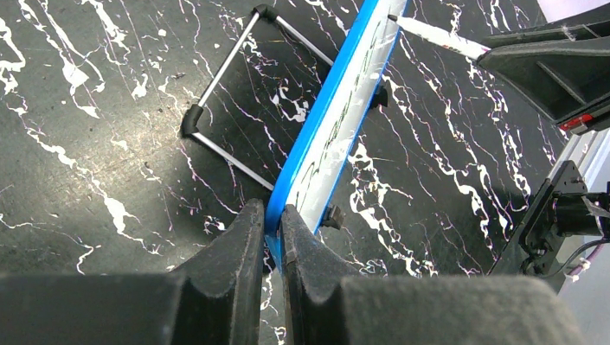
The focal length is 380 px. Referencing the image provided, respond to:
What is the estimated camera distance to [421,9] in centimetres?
48.9

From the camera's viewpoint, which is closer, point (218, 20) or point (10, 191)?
point (10, 191)

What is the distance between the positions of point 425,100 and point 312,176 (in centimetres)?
34.1

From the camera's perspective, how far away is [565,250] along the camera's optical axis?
595 mm

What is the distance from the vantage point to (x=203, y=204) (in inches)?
12.23

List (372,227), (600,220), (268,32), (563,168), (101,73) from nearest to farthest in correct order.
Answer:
(101,73), (268,32), (372,227), (600,220), (563,168)

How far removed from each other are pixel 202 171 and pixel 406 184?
0.239 m

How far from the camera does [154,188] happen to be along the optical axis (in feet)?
0.954

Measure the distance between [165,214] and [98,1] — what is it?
178mm

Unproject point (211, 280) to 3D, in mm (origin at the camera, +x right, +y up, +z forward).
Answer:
(-18, -21, 73)

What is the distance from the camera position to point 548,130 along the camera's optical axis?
62.0 centimetres

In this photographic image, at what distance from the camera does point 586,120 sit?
28.5 centimetres

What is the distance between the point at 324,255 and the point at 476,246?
46.2 cm

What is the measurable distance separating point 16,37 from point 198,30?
5.43 inches

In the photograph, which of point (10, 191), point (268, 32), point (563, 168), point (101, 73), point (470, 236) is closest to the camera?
point (10, 191)

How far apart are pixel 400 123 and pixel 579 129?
0.601 ft

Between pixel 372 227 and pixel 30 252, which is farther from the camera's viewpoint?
pixel 372 227

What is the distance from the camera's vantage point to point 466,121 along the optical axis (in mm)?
511

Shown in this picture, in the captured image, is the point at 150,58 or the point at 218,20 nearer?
the point at 150,58

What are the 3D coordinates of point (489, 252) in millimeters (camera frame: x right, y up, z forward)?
(240, -104, 507)

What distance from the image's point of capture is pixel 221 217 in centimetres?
31.8

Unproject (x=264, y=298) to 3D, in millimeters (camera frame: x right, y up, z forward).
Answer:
(-36, -112, 331)

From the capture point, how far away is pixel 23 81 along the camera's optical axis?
0.818ft
